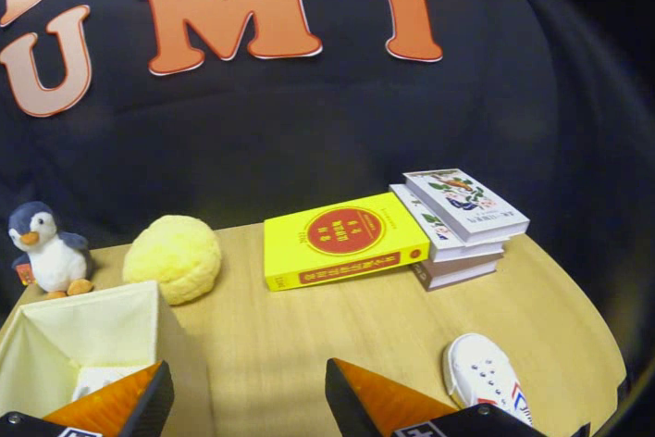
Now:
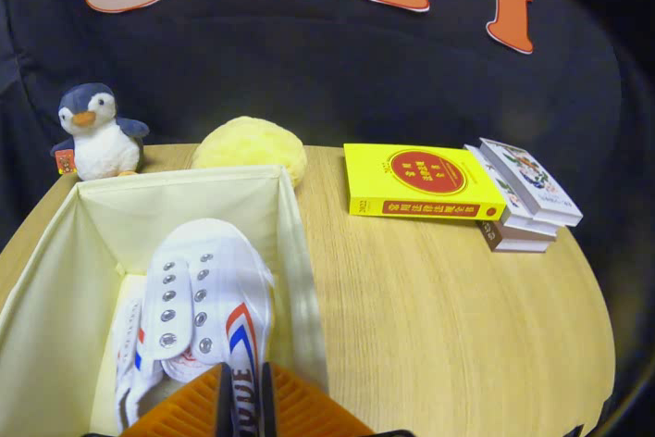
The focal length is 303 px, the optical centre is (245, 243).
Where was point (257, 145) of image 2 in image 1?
[168, 249]
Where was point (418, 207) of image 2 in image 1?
[335, 271]
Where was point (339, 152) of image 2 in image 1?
[262, 229]
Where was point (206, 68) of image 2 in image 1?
[132, 168]
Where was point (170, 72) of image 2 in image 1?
[103, 175]
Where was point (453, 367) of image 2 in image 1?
hidden
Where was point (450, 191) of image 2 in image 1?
[365, 246]
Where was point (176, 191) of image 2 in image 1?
[86, 309]
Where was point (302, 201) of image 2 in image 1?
[223, 288]
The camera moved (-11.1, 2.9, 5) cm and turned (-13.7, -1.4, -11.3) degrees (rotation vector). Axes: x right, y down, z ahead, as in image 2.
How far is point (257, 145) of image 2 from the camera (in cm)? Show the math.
Match in image 1: (168, 249)
Lens distortion: too large to triangulate
Depth by eye ~ 37.9 cm
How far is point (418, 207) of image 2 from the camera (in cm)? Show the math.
Match in image 1: (335, 271)
Lens distortion: too large to triangulate
Depth by eye ~ 39.3 cm
